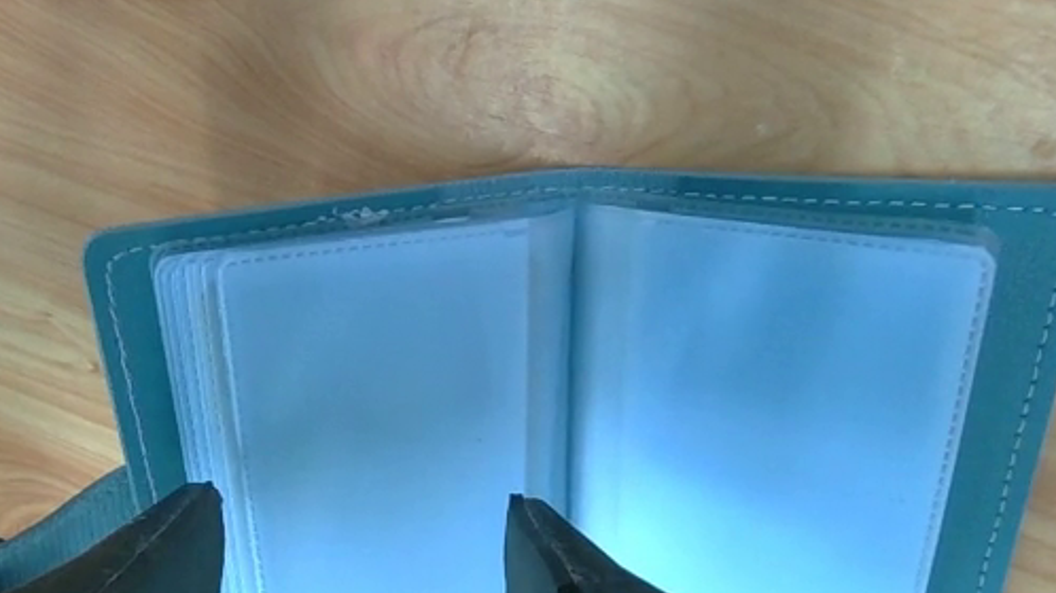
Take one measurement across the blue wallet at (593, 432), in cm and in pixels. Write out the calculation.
Real size ≈ 14.8 cm
Edge pixels: (128, 459), (1051, 406)
Size in pixels = √((1051 − 128)² + (459 − 406)²) = 925 px
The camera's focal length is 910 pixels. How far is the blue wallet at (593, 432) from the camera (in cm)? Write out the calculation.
Depth = focal length × real size ÷ size in pixels = 910 × 14.8 ÷ 925 = 14.6 cm
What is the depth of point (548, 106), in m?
0.155
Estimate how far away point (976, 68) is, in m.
0.128
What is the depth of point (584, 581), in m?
0.099
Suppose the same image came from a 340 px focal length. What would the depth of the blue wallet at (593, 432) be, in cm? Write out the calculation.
Depth = focal length × real size ÷ size in pixels = 340 × 14.8 ÷ 925 = 5.4 cm
